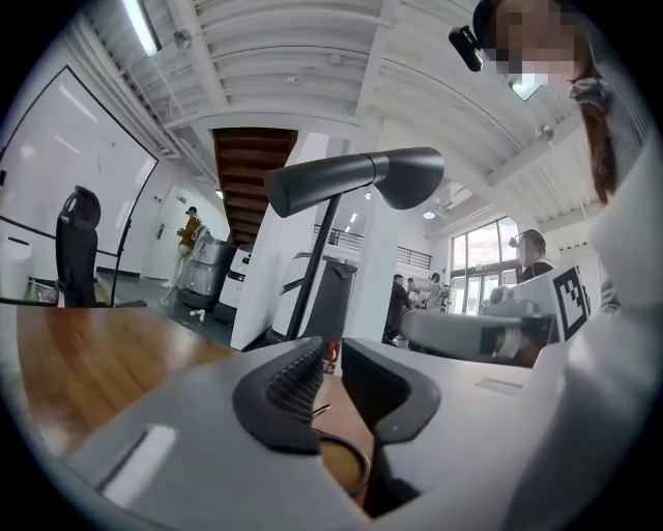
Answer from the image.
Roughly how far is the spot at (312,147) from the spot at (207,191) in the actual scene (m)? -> 3.2 metres
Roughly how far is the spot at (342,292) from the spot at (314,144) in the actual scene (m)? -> 2.0 metres
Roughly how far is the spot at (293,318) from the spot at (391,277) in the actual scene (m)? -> 1.0 metres
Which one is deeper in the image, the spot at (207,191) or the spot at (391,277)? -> The spot at (207,191)
